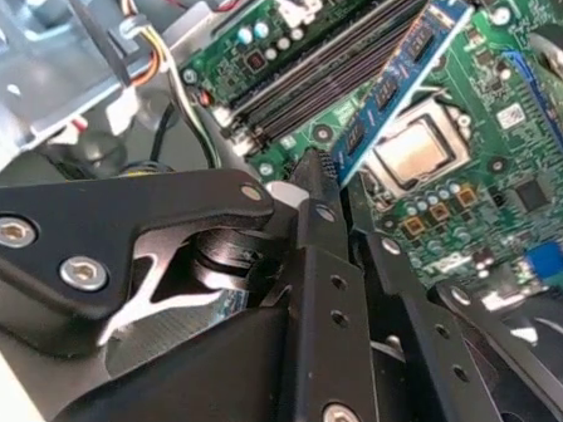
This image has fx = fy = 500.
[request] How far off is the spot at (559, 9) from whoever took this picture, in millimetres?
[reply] Depth: 250 mm.
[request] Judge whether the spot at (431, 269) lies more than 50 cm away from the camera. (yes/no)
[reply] No
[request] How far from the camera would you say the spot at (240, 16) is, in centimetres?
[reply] Depth: 27.7 cm.
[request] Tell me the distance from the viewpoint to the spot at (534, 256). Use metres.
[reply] Depth: 0.316 m.
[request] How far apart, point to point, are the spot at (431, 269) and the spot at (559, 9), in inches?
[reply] I get 6.8 in.
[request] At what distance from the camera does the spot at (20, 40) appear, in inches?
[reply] About 7.8 in from the camera.
